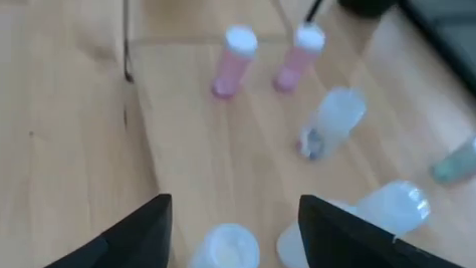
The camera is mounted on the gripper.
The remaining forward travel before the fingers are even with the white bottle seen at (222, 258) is 5.0 centimeters.
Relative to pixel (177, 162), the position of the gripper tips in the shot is lower.
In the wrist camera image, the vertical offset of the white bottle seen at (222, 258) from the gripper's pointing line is 5.4 centimeters down.
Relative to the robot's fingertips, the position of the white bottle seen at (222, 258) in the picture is lower.
